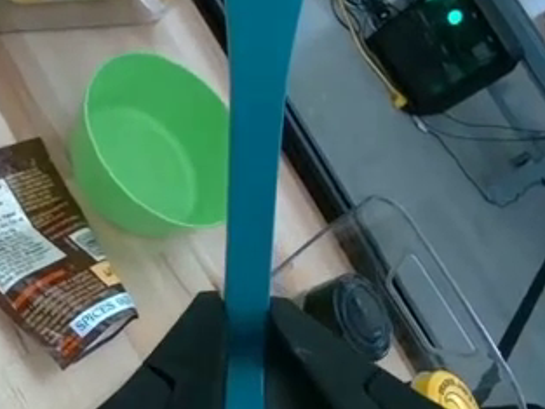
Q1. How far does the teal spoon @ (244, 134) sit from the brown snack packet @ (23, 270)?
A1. Roughly 8.6 inches in a straight line.

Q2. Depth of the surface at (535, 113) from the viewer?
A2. Around 132.5 inches.

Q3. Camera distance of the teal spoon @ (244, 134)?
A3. Estimated at 3.4 inches.

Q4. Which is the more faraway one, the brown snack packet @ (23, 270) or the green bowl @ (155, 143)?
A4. The green bowl is further away.

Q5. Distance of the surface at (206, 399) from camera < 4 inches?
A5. Yes.

